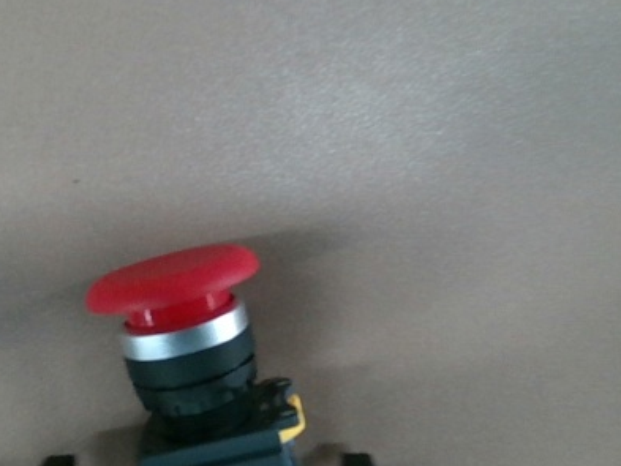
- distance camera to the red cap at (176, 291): 5.3 inches.
